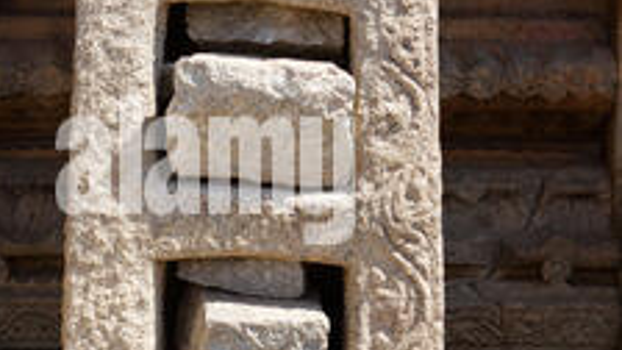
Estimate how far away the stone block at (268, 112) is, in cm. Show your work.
Opposite edges: (167, 111), (354, 111)
Real span ≈ 33.2 cm
Span in pixels = 354 - 167 = 187 px
Focal length ≈ 1280 px
Depth = focal length · real span / span in pixels = 1280 · 33.2 / 187 = 227.3 cm
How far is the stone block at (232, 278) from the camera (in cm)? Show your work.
Opposite edges: (176, 274), (306, 281)
Real span ≈ 23.6 cm
Span in pixels = √((306 - 176)² + (281 - 274)²) = 130 px
Depth = focal length · real span / span in pixels = 1280 · 23.6 / 130 = 232.4 cm
